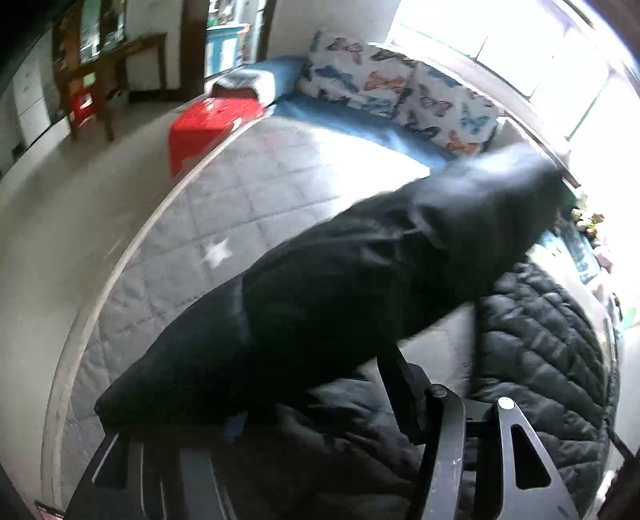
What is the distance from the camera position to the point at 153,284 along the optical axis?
187 mm

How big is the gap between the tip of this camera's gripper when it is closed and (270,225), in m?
0.149

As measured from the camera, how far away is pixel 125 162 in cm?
119.4

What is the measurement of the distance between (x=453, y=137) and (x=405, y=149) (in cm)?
47.0

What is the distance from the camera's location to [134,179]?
3.707ft

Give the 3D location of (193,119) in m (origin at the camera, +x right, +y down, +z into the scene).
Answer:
(-0.460, -0.577, 0.698)

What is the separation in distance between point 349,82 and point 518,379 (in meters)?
1.564

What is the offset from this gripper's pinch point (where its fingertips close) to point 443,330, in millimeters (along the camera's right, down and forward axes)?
(124, 20, 88)

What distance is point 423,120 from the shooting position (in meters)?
1.194

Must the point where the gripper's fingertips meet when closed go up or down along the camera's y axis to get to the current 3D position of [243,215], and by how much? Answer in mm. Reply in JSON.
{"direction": "up", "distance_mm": 96}

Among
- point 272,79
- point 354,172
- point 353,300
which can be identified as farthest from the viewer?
point 272,79

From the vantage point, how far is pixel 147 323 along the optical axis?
0.558ft

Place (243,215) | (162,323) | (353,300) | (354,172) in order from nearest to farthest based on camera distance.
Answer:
(353,300), (162,323), (243,215), (354,172)

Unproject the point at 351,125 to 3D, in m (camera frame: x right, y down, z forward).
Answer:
(0.170, -0.761, 1.088)

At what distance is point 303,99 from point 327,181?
1239 millimetres

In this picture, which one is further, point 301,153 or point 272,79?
point 272,79

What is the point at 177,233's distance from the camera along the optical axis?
8.55 inches

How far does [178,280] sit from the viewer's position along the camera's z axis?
0.639 ft

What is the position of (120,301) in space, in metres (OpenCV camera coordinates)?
(-0.181, 0.025, 0.173)

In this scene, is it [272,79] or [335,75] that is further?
[335,75]

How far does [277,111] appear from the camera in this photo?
3.288 feet

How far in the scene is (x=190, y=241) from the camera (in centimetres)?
21.5

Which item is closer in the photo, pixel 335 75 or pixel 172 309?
pixel 172 309

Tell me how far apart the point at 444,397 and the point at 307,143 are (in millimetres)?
361

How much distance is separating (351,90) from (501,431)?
1598mm

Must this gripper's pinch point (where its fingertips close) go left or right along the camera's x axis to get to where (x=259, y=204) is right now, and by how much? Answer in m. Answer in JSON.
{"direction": "left", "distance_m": 0.062}
